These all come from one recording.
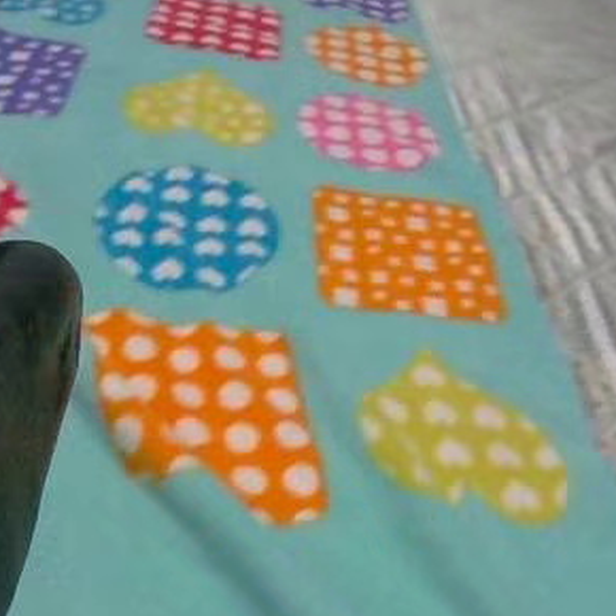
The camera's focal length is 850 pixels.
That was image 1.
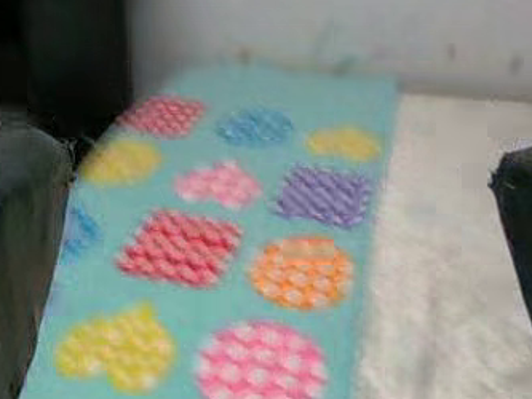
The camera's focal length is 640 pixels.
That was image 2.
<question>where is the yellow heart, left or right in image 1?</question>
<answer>right</answer>
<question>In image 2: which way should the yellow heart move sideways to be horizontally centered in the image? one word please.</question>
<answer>right</answer>
